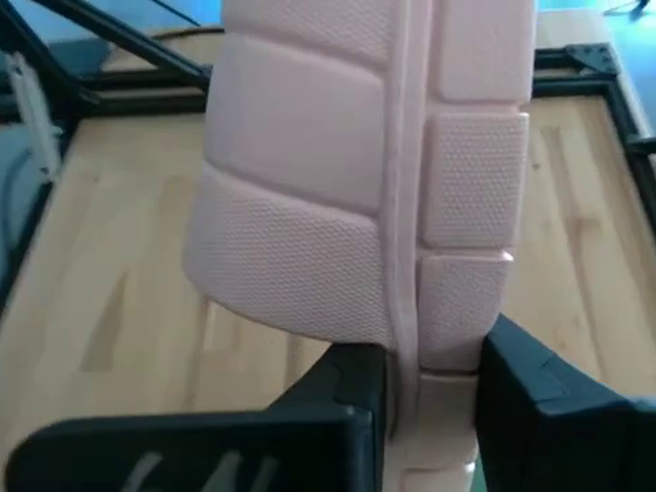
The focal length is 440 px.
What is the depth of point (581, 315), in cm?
46.1
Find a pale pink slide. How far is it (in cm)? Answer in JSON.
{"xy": [357, 209], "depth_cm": 7.9}
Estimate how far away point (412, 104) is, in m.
0.074
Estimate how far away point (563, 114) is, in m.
0.595
